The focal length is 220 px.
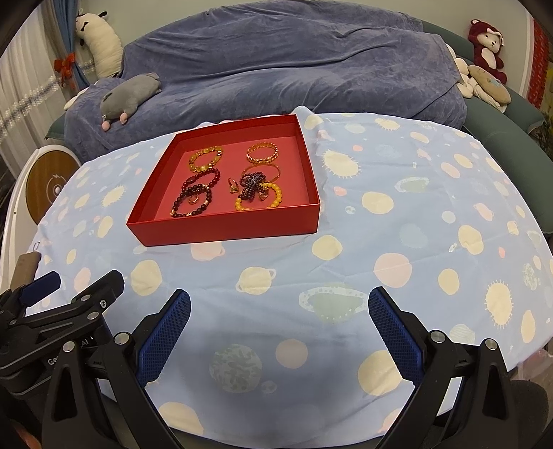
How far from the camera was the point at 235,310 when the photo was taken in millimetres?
212

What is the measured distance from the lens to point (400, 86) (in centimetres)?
76.7

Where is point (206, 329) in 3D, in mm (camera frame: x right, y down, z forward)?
(-72, 107, 200)

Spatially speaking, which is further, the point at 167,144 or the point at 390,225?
the point at 167,144

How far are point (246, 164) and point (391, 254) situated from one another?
265mm

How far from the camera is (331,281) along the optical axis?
22.2 cm

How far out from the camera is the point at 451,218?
0.252 m

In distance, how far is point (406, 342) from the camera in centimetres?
6.5

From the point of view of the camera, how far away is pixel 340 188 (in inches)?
11.89

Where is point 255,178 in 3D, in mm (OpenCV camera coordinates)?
(-30, -67, 321)

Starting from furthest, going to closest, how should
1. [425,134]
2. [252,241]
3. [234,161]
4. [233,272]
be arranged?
[425,134] > [234,161] > [252,241] > [233,272]

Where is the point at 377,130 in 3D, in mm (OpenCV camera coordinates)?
(218, -207, 416)

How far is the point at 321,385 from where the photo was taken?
0.513 feet

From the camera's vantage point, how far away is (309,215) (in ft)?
0.773

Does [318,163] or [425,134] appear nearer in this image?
[318,163]

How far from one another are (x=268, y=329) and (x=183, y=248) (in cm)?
14.9

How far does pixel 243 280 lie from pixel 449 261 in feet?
0.837

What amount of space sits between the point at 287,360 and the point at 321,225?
16.0cm

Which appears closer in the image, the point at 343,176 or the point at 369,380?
the point at 369,380

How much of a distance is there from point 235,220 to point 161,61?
1.519 m

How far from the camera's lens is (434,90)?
0.747 metres

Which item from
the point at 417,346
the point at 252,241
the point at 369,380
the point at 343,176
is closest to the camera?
the point at 417,346

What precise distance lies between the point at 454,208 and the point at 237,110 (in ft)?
2.797
